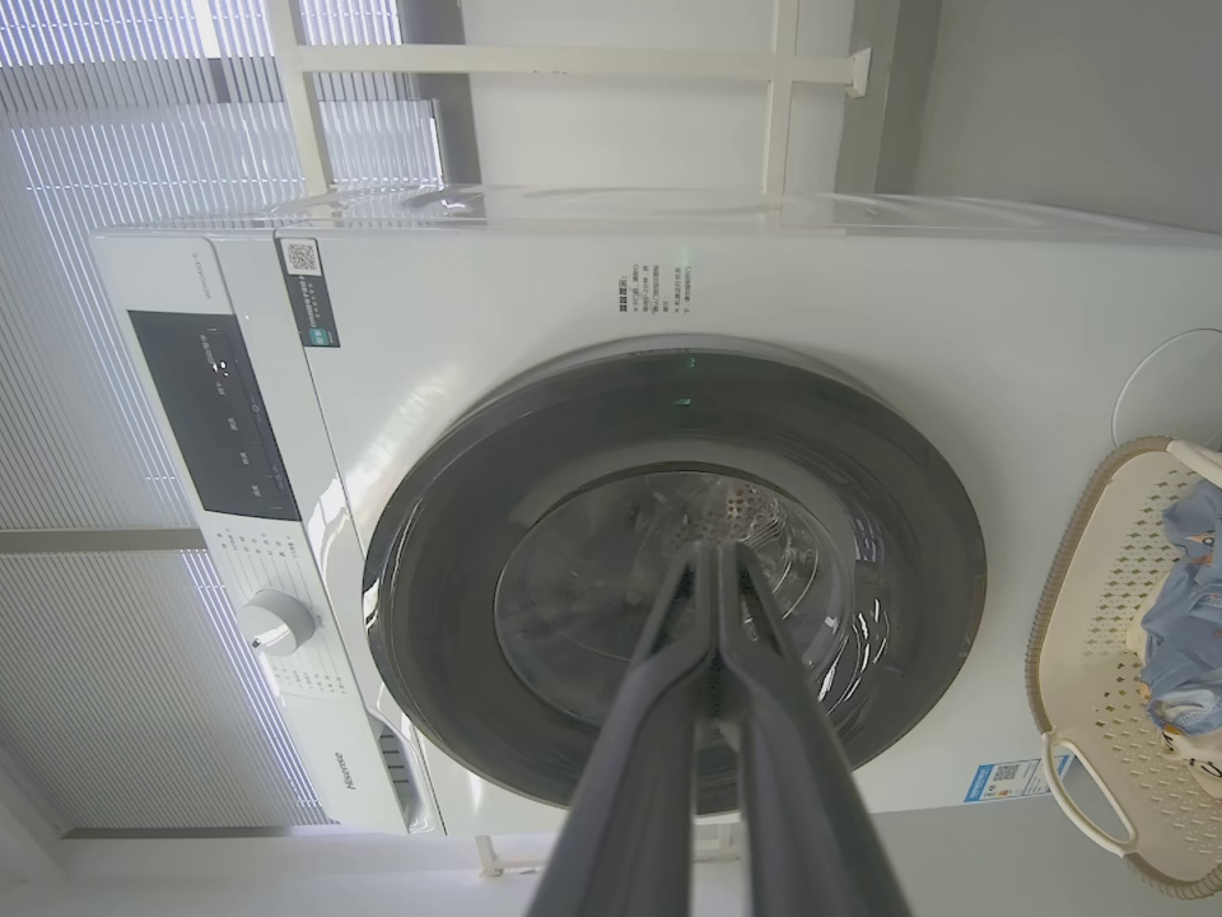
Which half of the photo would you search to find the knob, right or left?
left

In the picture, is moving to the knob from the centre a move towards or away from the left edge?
towards

